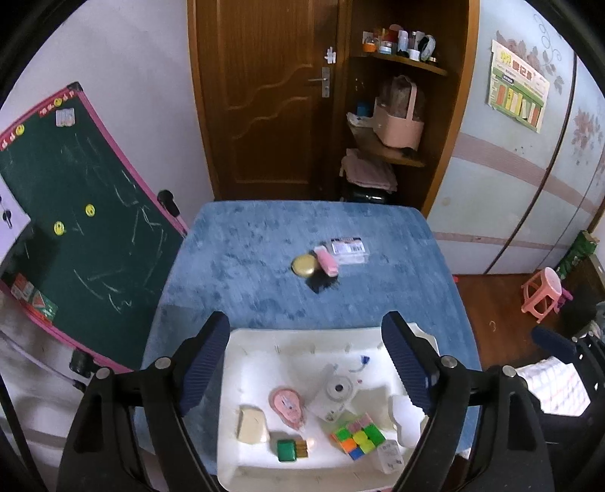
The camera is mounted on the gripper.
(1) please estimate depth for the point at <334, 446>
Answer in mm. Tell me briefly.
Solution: The point at <334, 446> is at a depth of 259 millimeters.
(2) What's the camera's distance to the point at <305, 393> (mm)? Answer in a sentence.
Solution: From the viewpoint of this photo, the point at <305, 393> is 320 millimeters away.
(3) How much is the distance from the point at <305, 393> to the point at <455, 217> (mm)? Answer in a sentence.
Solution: The 3D distance between the point at <305, 393> and the point at <455, 217> comes to 1034 millimeters.
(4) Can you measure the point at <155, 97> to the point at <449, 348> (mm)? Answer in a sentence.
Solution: Between the point at <155, 97> and the point at <449, 348>, the distance is 1356 millimeters.
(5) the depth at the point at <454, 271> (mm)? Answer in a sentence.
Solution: The distance from the camera to the point at <454, 271> is 1256 millimeters.
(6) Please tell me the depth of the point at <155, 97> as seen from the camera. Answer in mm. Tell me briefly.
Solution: The depth at the point at <155, 97> is 717 millimeters.
